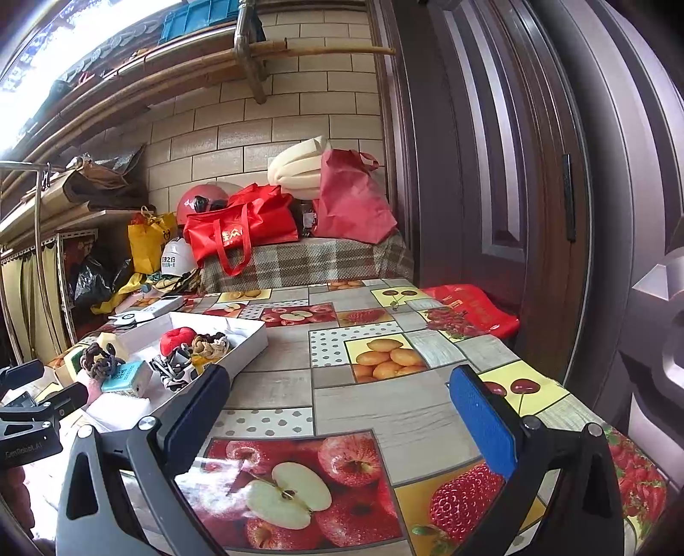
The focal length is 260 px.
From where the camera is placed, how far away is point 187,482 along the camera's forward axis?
0.152 meters

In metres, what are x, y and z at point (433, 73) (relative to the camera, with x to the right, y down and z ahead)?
(0.362, -0.832, 0.709)

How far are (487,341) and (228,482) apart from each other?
0.382m

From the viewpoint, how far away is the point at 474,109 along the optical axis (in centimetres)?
63.5

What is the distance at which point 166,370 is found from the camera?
0.266m

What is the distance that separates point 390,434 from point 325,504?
3.71 inches

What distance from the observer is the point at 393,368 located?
13.14 inches

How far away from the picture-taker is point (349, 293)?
2.195 feet

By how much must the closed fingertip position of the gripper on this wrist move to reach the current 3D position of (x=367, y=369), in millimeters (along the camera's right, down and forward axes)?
(36, 70, 211)

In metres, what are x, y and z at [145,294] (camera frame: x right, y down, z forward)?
(-0.759, 0.017, 0.835)

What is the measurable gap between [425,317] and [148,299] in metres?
0.828

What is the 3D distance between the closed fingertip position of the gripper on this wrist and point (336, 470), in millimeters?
124

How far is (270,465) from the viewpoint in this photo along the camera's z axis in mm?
184

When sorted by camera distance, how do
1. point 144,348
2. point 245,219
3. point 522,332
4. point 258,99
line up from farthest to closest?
1. point 258,99
2. point 245,219
3. point 522,332
4. point 144,348

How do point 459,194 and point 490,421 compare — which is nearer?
point 490,421

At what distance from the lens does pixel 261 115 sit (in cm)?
102.9

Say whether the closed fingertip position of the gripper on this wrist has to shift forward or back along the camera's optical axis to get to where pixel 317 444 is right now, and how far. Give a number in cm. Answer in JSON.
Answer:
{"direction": "forward", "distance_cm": 8.4}

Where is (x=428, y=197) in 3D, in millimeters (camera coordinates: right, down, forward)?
(305, -313, 821)

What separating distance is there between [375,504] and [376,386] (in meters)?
0.161

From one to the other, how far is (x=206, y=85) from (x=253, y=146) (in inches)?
19.05

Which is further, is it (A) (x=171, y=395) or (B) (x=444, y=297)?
(B) (x=444, y=297)

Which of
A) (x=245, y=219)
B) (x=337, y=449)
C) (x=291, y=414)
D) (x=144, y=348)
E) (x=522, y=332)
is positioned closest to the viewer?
(x=337, y=449)

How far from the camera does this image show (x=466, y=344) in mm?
358

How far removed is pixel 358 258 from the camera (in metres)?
0.845

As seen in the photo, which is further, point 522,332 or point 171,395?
point 522,332

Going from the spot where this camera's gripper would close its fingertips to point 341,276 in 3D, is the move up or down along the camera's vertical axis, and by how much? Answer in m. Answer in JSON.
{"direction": "up", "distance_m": 0.078}

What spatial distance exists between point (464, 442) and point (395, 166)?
3.195 feet
